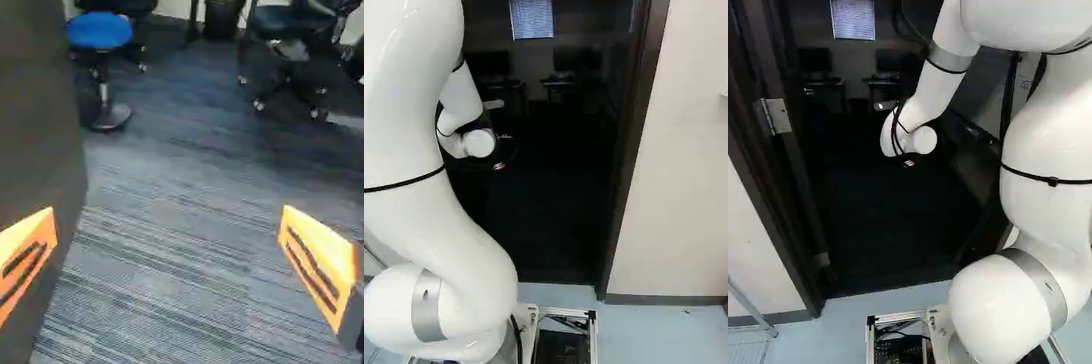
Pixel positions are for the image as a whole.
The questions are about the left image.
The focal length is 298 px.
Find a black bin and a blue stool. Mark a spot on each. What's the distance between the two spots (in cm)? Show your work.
Black bin: at (225, 16), depth ≈ 275.8 cm
Blue stool: at (101, 31), depth ≈ 138.5 cm
Gap in the image plane ≈ 111.0 cm
Depth gap = 275.8 - 138.5 = 137.3 cm
Total distance = sqrt(gap in the image plane^2 + depth gap^2) = sqrt(111.0^2 + 137.3^2) = 176.6 cm
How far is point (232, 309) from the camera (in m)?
0.993
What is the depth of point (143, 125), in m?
1.757
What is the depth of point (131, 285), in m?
1.041
